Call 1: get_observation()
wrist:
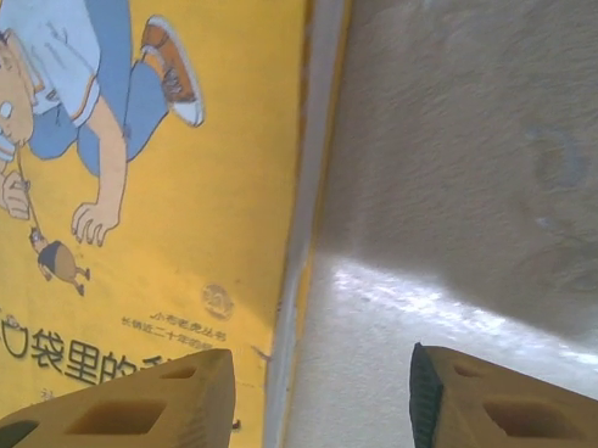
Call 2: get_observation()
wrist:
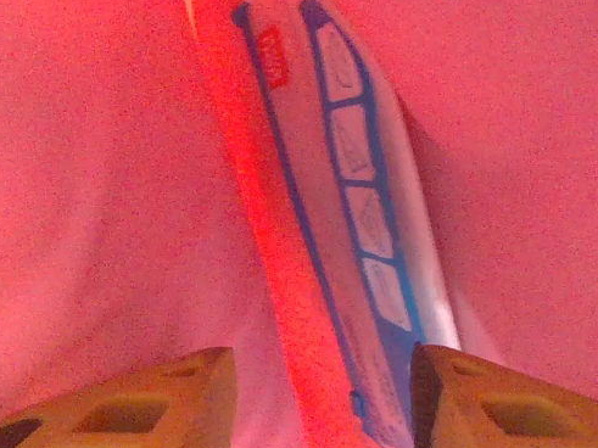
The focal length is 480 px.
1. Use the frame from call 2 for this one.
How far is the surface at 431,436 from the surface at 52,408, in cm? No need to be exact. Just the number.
6
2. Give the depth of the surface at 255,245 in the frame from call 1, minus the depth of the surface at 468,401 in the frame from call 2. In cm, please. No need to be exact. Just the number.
4
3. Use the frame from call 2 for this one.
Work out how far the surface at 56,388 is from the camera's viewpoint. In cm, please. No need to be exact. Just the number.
7
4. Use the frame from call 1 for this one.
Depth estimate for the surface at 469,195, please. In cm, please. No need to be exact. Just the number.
10
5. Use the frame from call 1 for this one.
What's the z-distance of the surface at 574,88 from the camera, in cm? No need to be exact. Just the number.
8
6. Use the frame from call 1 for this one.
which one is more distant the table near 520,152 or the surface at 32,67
surface at 32,67
